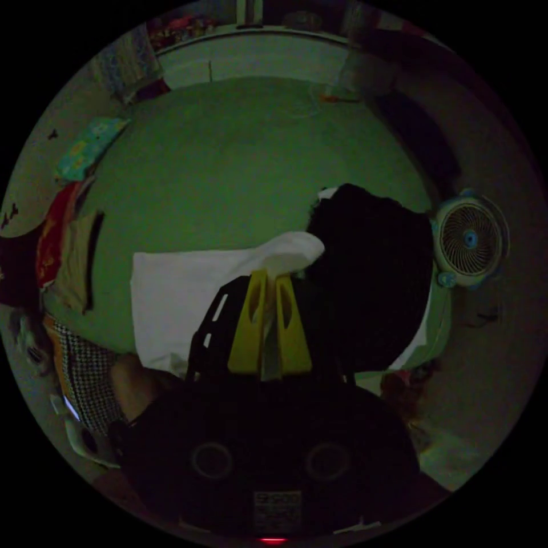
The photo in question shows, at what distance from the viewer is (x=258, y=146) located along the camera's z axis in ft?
1.31

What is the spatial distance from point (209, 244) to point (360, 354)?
416 mm

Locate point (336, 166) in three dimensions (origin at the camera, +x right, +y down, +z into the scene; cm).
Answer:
(18.3, -34.1, 40.0)

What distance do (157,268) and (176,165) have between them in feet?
1.13

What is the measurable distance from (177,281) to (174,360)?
0.20 metres

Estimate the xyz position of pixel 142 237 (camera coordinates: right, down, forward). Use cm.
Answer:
(-37.5, -11.8, 35.1)

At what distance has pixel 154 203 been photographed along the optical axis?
14.37 inches

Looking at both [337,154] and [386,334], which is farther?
[337,154]

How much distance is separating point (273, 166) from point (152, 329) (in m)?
0.55

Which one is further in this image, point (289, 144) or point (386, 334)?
point (289, 144)

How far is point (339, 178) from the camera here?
0.39 metres

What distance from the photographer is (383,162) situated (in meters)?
0.42

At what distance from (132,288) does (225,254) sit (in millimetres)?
287

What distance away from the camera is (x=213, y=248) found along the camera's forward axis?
0.35 meters

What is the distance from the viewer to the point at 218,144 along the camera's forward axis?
0.40 m

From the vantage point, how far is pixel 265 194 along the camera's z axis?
376 mm

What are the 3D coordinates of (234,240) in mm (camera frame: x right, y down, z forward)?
(-97, -89, 358)

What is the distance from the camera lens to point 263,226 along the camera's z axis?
365 millimetres

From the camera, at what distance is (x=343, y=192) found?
29.1cm

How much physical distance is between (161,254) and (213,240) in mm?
148
